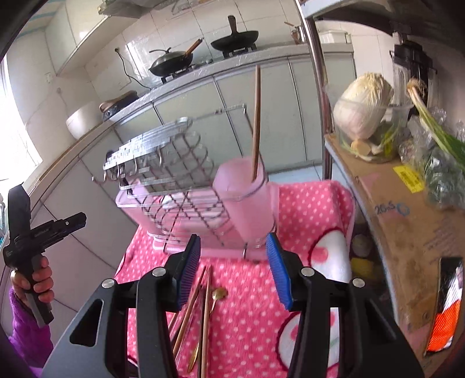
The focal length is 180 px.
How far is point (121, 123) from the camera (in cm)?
95.9
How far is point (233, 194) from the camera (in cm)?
19.1
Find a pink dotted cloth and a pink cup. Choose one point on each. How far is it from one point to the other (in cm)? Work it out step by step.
Pink dotted cloth: pixel (246, 322), depth ≈ 21.8 cm
Pink cup: pixel (246, 200), depth ≈ 19.4 cm
Gap across the image ≈ 18.8 cm
Depth gap = 21.8 − 19.4 = 2.4 cm
Straight-line distance = √(gap across the image² + depth gap²) = √(18.8² + 2.4²) = 19.0 cm
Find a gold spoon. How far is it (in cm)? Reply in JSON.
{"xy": [220, 293], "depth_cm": 26.6}
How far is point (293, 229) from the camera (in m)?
0.310
